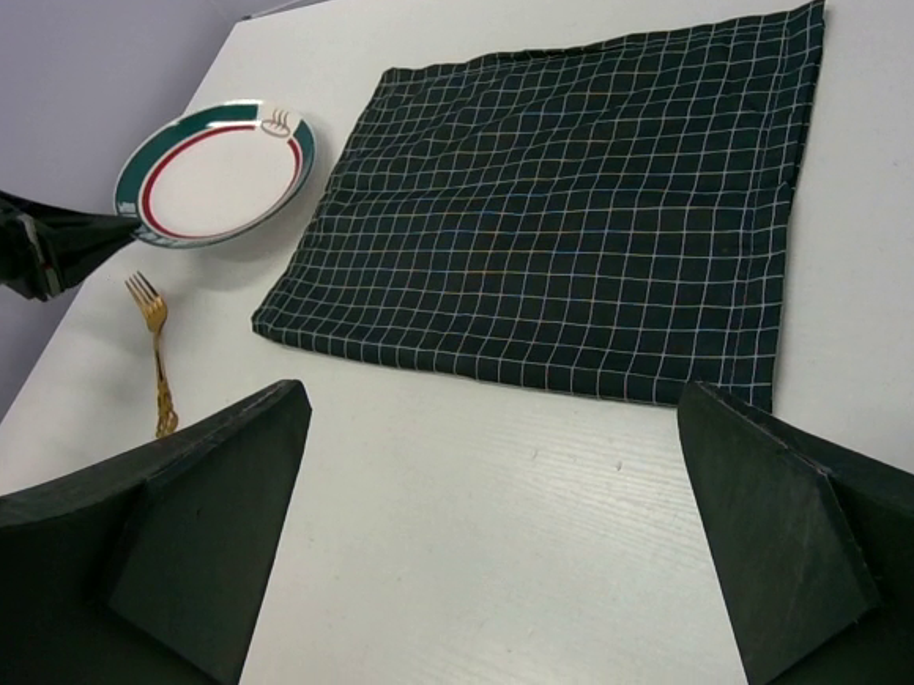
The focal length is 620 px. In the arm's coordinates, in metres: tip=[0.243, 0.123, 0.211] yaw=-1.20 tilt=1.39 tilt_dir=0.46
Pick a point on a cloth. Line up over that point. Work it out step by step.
Cloth: at (542, 219)
Going straight down, the gripper lands at: (684, 532)
Error right in the picture ≈ -0.067 m
Error up in the picture ≈ 0.218 m
Picture right, in the arm's axes = (cos(yaw), sin(yaw)) = (cos(-1.20), sin(-1.20)) = (0.362, -0.932)
Picture up, in the arm's axes = (-sin(yaw), cos(yaw)) = (0.932, 0.362)
Move = error right · picture right + error up · picture up = -0.067 · (0.362, -0.932) + 0.218 · (0.932, 0.362) = (0.179, 0.141) m
Goal = tip + move = (0.243, 0.123) + (0.179, 0.141) = (0.422, 0.264) m
Length of the move = √(0.179² + 0.141²) = 0.228 m
Already lined up (within 0.02 m)? 0.228 ≥ 0.02, so no
